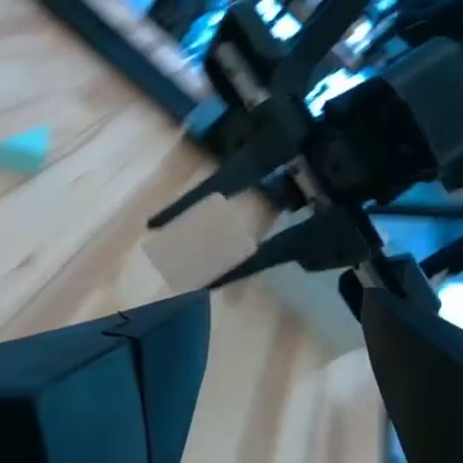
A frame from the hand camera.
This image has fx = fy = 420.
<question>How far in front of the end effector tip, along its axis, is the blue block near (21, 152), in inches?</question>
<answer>12.0 in.</answer>
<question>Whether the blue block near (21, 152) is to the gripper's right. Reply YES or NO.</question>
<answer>NO.</answer>
